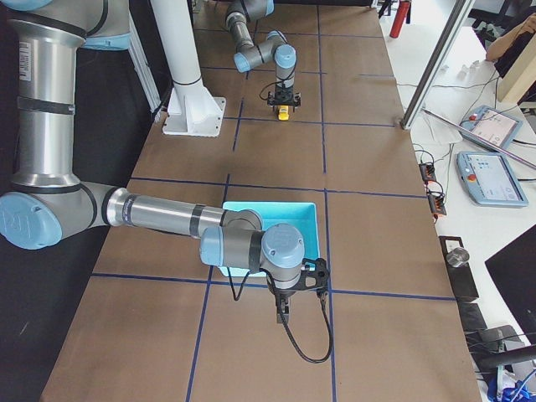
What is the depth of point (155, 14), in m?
1.080
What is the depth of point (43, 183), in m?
0.573
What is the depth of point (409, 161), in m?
1.329
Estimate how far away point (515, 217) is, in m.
1.291
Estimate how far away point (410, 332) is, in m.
0.935
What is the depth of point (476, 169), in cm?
140.3
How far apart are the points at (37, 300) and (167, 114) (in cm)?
91.5
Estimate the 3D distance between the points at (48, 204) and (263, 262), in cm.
41.5
